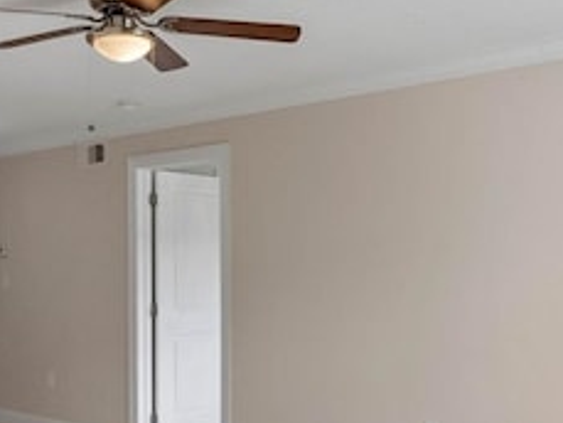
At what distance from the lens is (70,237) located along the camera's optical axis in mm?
6511

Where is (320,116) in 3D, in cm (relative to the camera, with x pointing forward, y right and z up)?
(492, 23, 55)

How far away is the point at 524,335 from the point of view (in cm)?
404

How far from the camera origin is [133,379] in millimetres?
5960

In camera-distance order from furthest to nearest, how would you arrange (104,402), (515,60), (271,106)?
1. (104,402)
2. (271,106)
3. (515,60)

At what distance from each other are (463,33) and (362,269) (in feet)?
4.77

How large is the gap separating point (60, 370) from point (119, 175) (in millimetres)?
1699

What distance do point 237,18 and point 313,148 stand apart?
147 centimetres

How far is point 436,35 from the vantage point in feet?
12.9

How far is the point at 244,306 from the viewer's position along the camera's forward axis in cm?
525

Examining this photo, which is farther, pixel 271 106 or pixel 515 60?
pixel 271 106

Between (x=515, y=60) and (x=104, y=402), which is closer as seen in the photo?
(x=515, y=60)

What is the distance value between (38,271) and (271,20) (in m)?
3.96

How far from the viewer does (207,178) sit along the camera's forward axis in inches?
256

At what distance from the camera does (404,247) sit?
177 inches

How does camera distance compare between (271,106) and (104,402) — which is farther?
(104,402)

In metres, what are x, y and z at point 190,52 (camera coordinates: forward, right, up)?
(4.22, -0.46, 0.80)

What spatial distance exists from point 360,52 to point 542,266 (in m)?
1.39

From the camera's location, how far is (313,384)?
4.88 metres

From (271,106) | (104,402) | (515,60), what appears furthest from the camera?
(104,402)

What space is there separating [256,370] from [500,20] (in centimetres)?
261

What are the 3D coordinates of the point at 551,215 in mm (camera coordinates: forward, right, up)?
(3973, 1301, -25)

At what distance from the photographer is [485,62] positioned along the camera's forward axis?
422 cm
